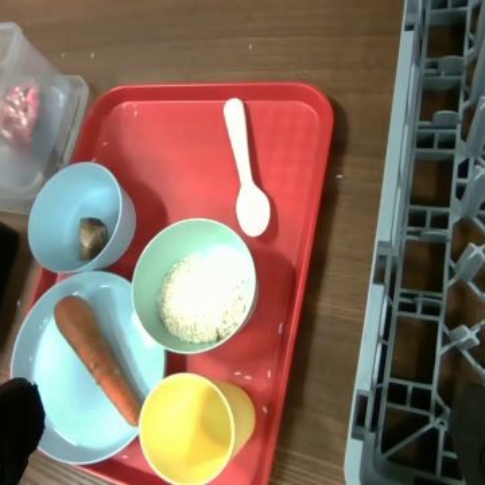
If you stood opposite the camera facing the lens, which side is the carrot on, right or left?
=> right
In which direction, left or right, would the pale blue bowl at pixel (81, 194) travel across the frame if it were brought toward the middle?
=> right
